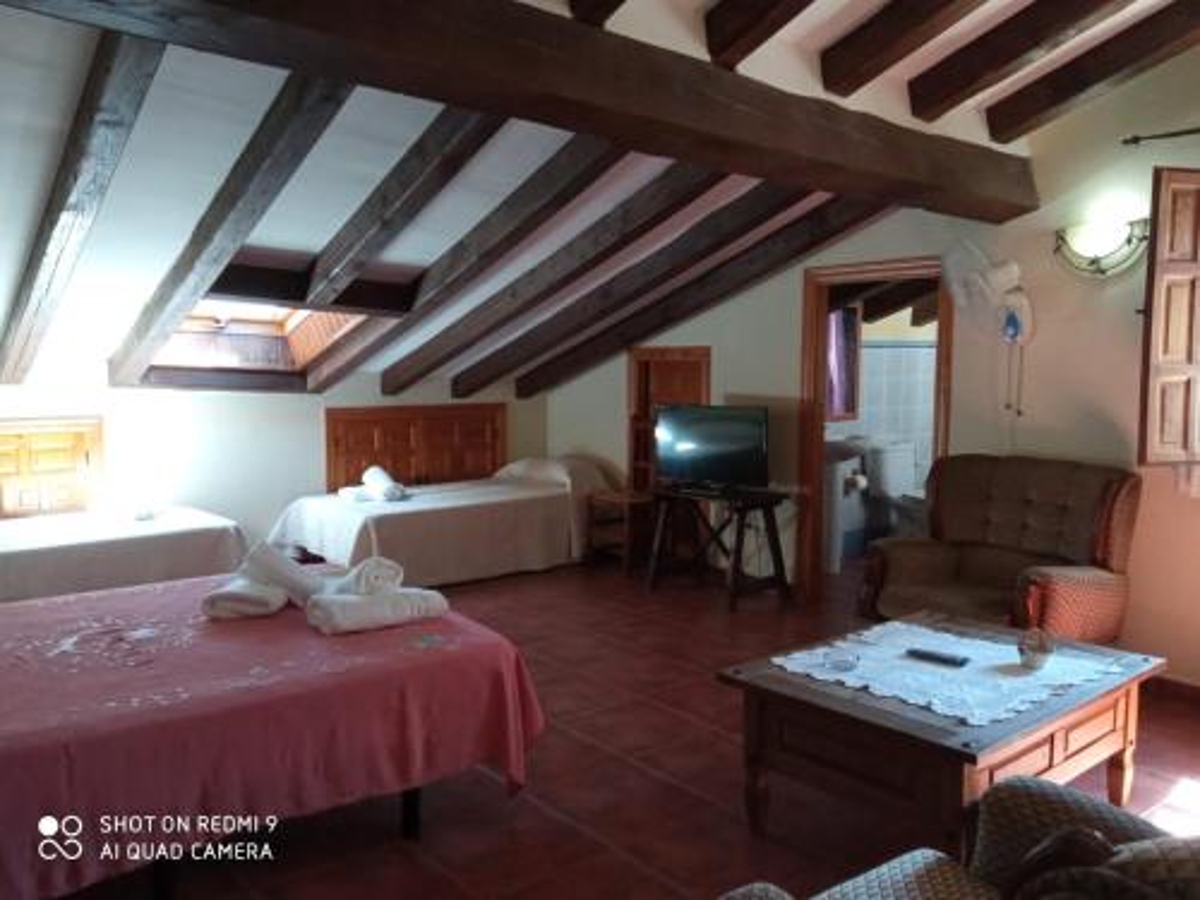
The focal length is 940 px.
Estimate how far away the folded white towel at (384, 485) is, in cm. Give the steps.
Edge pixels: (367, 467), (403, 499)
True size across the view ≈ 31.2 cm
Apparent size = √((403 − 367)² + (499 − 467)²) = 48 px
Depth = focal length × true size / apparent size = 940 × 31.2 / 48 = 611.0 cm
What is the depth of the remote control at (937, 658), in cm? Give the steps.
Edge pixels: (905, 651), (969, 663)
True size across the view ≈ 19.7 cm
Apparent size = √((969 − 905)² + (663 − 651)²) = 65 px
Depth = focal length × true size / apparent size = 940 × 19.7 / 65 = 284.9 cm
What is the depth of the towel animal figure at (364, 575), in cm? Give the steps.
Edge pixels: (326, 582), (403, 582)
True size across the view ≈ 24.8 cm
Apparent size = 403 − 326 = 77 px
Depth = focal length × true size / apparent size = 940 × 24.8 / 77 = 302.8 cm
